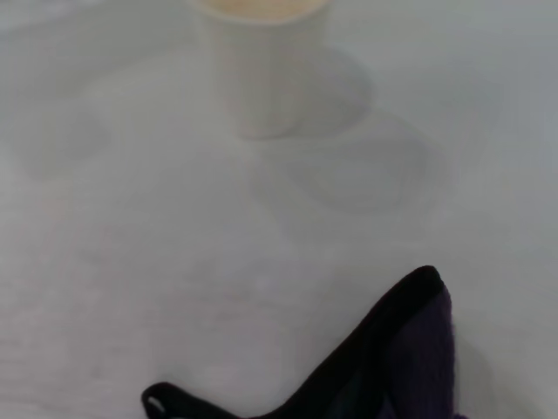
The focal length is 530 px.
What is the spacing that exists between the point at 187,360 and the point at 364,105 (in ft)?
0.597

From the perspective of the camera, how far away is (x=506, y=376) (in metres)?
0.244

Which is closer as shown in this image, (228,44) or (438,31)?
(228,44)

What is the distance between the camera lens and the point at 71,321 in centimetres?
25.2

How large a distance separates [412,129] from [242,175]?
0.106 meters

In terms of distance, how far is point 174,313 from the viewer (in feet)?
0.837

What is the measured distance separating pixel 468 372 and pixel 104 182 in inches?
8.25

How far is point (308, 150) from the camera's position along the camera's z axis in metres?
0.306

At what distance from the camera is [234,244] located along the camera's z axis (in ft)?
0.901

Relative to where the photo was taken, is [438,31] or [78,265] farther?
[438,31]

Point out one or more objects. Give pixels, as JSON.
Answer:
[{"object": "rag", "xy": [410, 349]}]

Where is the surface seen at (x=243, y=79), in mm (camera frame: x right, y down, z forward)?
(-22, -68, 277)

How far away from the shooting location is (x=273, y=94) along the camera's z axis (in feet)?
0.943

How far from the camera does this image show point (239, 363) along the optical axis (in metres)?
0.244

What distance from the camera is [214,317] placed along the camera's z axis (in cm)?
25.5

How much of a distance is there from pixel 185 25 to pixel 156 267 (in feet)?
0.582

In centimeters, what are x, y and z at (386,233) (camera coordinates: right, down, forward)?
(5.4, 1.2, 28.0)
